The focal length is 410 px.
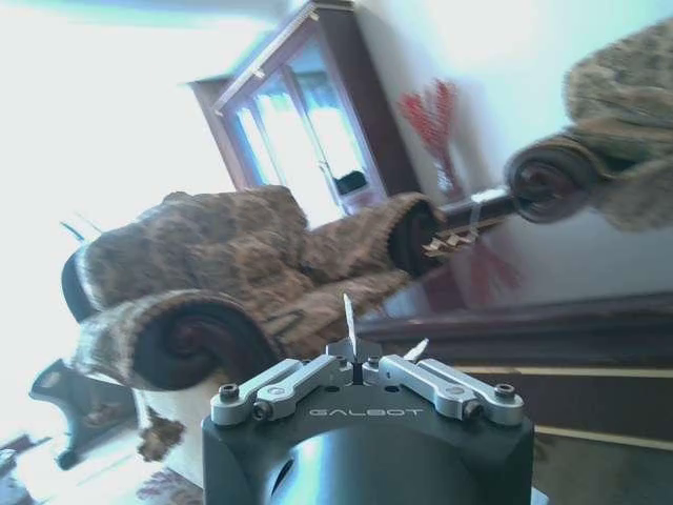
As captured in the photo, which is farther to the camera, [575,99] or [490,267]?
[575,99]

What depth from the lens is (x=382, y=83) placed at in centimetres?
293.7

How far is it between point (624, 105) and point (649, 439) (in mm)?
1401

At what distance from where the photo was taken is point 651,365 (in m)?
0.430

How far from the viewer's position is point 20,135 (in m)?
2.895

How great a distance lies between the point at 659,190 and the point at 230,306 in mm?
929

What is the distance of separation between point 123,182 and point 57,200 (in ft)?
1.618

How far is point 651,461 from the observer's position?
0.454 m

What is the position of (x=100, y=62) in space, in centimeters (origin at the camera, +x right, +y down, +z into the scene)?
(-163.5, -136.3, 287.9)

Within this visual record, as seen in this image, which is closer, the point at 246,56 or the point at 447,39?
the point at 447,39

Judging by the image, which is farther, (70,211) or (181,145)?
(181,145)

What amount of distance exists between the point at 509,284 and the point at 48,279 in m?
3.149

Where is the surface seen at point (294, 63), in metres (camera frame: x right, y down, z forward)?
(-0.261, -1.367, 2.922)

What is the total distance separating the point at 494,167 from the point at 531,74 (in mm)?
560

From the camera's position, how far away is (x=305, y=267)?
70.04 inches

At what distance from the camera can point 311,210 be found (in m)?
3.322

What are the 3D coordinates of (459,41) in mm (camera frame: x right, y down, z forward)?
(774, -1298, 2478)

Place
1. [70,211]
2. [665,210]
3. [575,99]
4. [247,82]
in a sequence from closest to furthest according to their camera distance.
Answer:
1. [665,210]
2. [575,99]
3. [70,211]
4. [247,82]

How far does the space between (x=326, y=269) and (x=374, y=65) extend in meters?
1.891

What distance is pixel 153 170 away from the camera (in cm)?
345.5

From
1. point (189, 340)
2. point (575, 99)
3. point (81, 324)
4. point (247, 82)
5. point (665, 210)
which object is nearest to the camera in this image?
point (665, 210)

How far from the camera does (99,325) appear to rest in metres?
1.073

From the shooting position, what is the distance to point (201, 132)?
378.4cm
